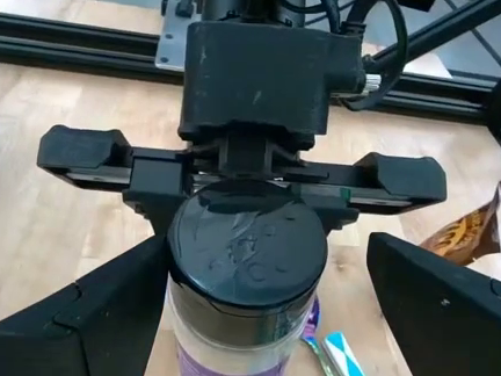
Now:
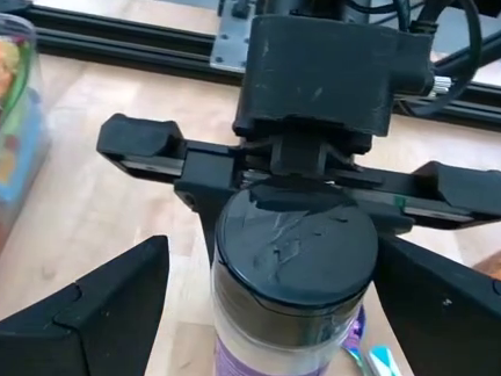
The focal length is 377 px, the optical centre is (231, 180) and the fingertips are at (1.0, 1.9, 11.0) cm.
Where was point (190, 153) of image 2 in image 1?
[137, 161]
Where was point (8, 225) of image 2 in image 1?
out of view
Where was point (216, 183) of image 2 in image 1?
[166, 190]
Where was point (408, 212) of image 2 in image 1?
[353, 202]
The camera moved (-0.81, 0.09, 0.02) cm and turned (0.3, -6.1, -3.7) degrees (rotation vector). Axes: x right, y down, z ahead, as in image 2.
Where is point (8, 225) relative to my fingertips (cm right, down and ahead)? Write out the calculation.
Same point in image 1: out of view, so can't triangulate
Estimated depth ≈ 28.3 cm
Right of the camera ≈ -16.9 cm
Down from the camera ≈ 3.5 cm
Offset = (right, down, depth) - fingertips = (-16.9, 3.5, 28.3) - (1.0, 1.9, 11.0) = (-17.9, 1.6, 17.3) cm
Between the fingers? no
